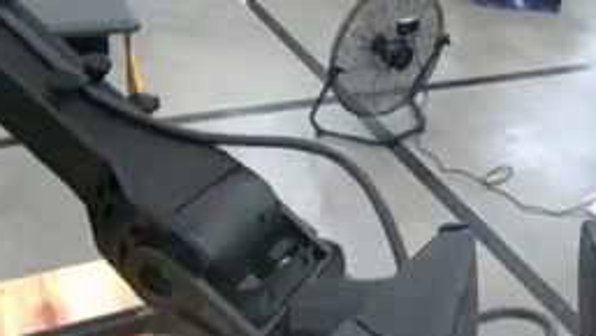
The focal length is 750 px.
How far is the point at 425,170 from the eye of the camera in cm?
273.8

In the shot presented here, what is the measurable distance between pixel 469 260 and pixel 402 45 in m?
2.83

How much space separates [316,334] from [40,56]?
7.82 inches

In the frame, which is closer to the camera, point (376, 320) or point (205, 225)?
point (376, 320)

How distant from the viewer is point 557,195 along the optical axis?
8.528 ft

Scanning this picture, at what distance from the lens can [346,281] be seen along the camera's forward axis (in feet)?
1.28

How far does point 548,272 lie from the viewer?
2223 millimetres

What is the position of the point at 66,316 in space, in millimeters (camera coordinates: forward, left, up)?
(808, 218, -144)

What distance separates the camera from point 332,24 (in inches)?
157.71

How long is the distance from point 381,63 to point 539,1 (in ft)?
6.55

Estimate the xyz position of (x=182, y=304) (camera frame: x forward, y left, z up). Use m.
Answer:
(0.380, 0.052, -0.064)

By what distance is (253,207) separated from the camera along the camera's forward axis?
1.318 ft

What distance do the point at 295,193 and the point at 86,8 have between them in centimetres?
151.1

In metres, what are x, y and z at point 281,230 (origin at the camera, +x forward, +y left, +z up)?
(0.414, 0.006, -0.033)

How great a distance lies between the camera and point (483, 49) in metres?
3.77

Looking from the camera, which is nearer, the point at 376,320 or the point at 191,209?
the point at 376,320

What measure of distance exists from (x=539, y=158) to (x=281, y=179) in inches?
38.85

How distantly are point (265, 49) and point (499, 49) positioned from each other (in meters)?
1.19

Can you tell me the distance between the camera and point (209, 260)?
37.1cm

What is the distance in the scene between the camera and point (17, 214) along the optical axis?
8.105 feet
